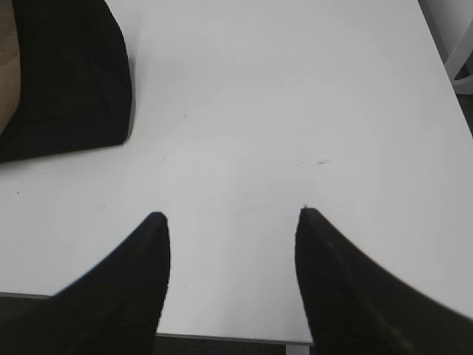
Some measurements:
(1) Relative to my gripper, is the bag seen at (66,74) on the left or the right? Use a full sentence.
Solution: Compared with the jaws, the bag seen at (66,74) is off to the left.
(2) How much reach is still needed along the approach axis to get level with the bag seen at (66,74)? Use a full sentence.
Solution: In the gripper's forward direction, the gap from the tips to the bag seen at (66,74) measures 26.4 cm.
